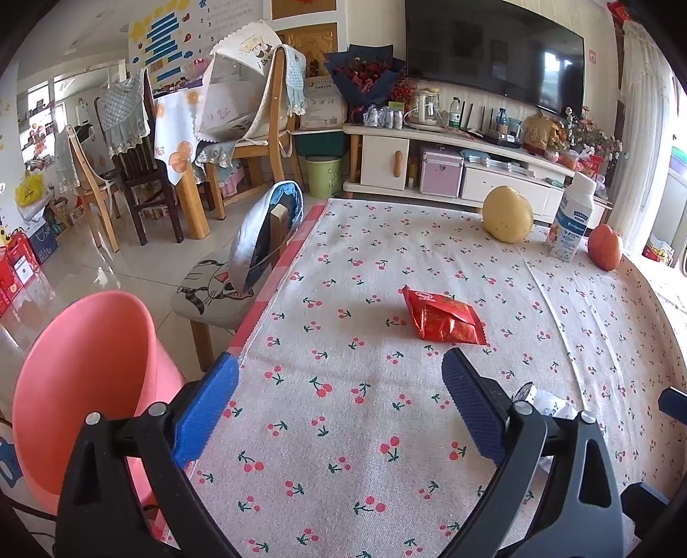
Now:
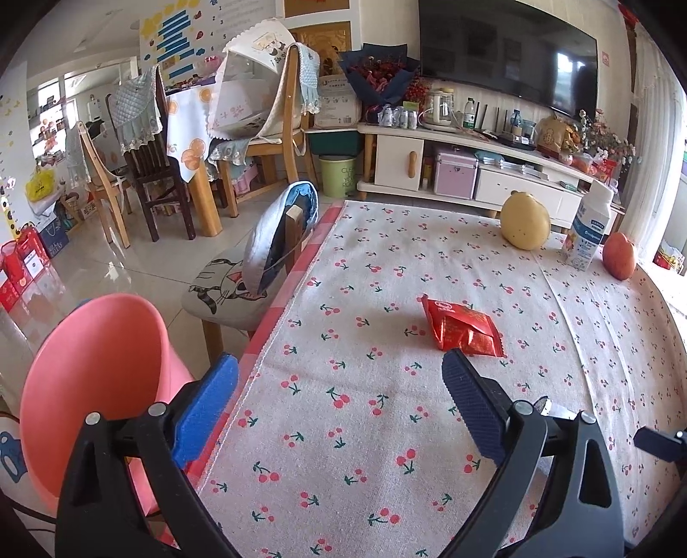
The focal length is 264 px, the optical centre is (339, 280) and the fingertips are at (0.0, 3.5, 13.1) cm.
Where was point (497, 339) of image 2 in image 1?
[480, 328]
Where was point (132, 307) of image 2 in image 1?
[122, 305]
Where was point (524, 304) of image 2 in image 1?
[507, 294]
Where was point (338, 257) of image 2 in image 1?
[321, 252]
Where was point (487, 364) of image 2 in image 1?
[469, 352]
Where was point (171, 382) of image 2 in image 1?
[158, 379]
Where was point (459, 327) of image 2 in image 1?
[440, 316]
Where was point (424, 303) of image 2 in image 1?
[405, 294]
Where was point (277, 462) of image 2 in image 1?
[261, 451]
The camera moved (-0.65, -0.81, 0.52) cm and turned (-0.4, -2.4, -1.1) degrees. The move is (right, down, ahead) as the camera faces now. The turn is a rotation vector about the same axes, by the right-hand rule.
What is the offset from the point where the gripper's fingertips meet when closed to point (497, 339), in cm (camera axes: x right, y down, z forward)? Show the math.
Same point in image 1: (480, 328)
Lens distortion: too large to triangulate
Depth by eye ≈ 19.3 cm
Right of the camera ≈ 13.6 cm
Down from the camera ≈ 5.1 cm
From the fingertips = (right, down, depth) - fingertips = (13.6, 5.1, 19.3) - (0.0, 3.5, 13.1) = (13.6, 1.6, 6.2) cm
Between the fingers? no
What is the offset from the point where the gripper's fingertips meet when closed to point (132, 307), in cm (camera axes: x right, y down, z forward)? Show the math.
Same point in image 1: (122, 305)
Lens distortion: too large to triangulate
Depth by eye ≈ 18.7 cm
Right of the camera ≈ -19.1 cm
Down from the camera ≈ 2.5 cm
From the fingertips = (right, down, depth) - fingertips = (-19.1, 2.5, 18.7) - (0.0, 3.5, 13.1) = (-19.1, -1.0, 5.6) cm
Between the fingers? no
